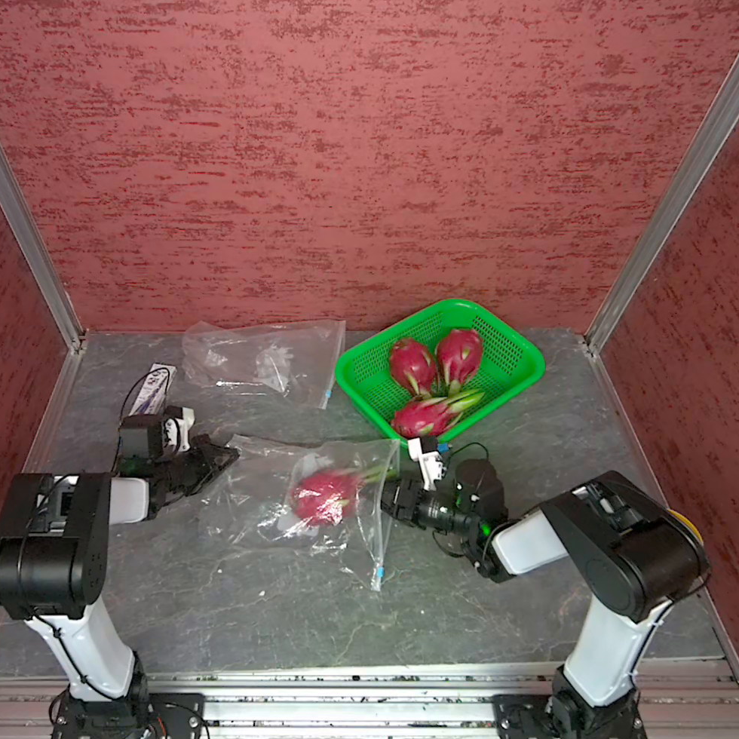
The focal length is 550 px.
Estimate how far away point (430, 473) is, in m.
0.872
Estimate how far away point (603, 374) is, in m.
1.242
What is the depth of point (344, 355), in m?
1.086
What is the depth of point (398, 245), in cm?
107.4
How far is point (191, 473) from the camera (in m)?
0.869
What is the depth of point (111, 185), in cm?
98.5
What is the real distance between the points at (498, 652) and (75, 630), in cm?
60.7
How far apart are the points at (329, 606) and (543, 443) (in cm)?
52.2
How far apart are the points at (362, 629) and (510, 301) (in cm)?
74.9
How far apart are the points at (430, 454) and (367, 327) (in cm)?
45.1
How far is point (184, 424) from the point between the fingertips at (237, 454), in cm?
10.9
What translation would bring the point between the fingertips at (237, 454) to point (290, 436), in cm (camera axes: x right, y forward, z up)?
9.2, 9.3, 2.4
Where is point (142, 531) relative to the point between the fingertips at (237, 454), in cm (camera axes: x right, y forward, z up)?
-15.8, -3.3, -12.8
